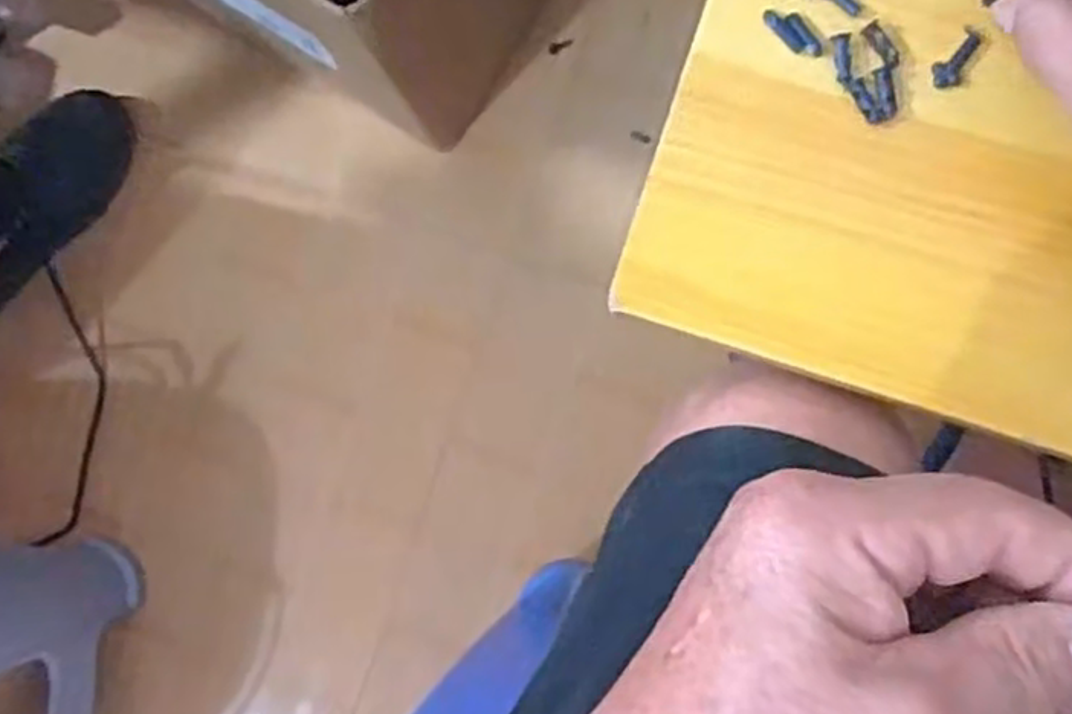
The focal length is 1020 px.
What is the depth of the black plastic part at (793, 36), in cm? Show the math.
Opposite edges: (771, 9), (819, 56)
Real span ≈ 2.3 cm
Apparent span = √((819 - 771)² + (56 - 9)²) = 67 px
Depth = focal length · real span / apparent span = 1020 · 2.3 / 67 = 35.0 cm
